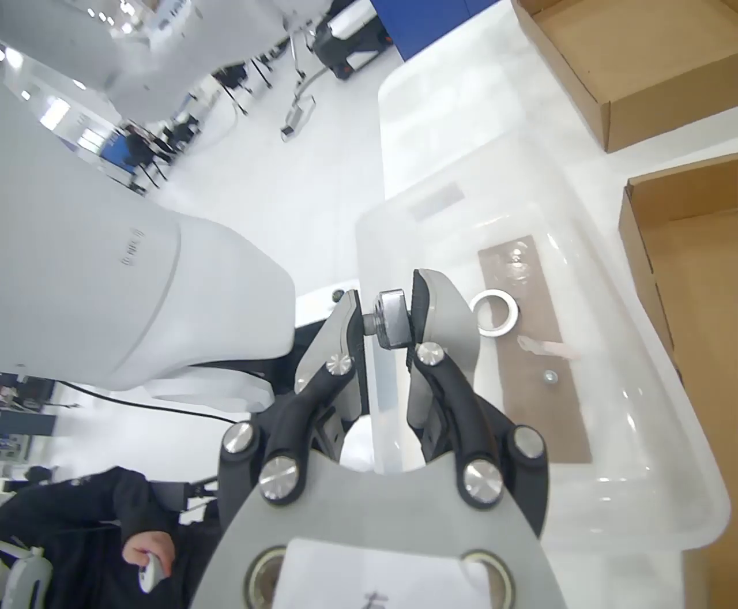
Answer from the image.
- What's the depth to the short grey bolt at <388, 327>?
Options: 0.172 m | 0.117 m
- 0.117 m
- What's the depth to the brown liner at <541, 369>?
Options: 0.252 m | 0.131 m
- 0.252 m
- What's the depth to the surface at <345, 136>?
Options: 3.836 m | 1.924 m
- 1.924 m
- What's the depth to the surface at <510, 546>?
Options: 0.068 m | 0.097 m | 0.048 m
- 0.048 m
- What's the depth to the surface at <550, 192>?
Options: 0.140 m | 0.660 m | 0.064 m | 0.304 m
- 0.304 m
